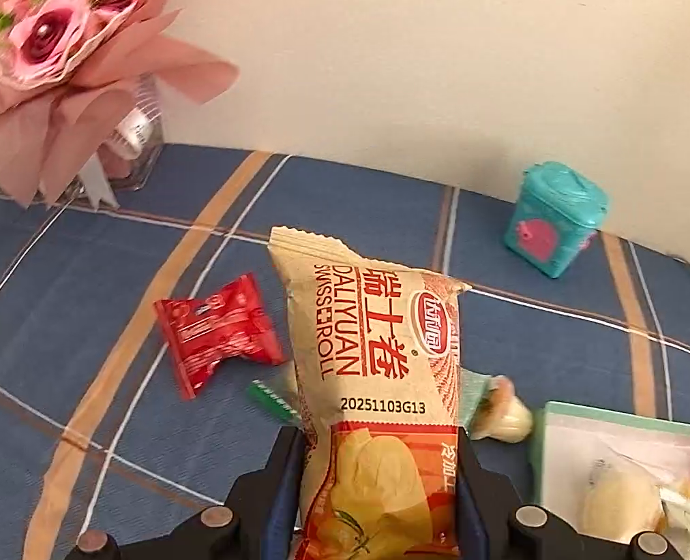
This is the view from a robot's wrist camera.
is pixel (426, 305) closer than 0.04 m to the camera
no
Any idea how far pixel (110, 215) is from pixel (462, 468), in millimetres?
441 mm
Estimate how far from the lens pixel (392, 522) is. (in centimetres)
7.9 cm
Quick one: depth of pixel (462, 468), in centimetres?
8.7 cm
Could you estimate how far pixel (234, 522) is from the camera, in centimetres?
7.0 cm
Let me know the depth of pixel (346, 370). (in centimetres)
9.3 cm
